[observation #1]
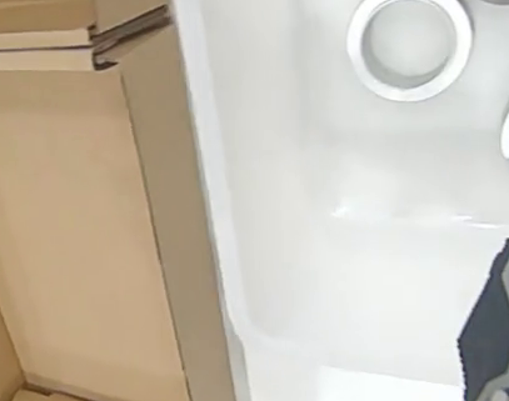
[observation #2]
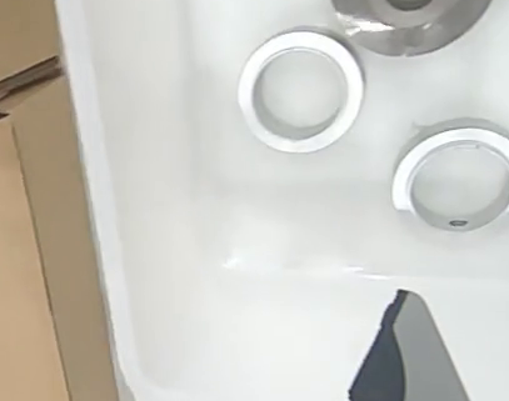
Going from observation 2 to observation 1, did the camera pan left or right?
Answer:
Left
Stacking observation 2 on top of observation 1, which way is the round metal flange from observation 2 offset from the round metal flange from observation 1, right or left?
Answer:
Left
